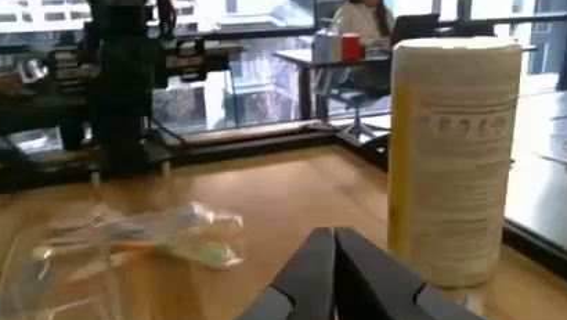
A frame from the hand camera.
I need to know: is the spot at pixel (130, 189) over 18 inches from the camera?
yes
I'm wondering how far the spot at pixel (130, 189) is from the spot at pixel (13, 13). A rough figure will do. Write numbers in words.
one hundred nine inches
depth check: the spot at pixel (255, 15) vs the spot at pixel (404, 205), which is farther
the spot at pixel (255, 15)
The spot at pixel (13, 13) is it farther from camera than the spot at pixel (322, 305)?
yes
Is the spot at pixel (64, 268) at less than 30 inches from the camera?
yes
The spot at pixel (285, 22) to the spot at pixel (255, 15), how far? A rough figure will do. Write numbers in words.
ten inches
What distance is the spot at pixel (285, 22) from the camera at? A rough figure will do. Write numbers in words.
one hundred forty-three inches
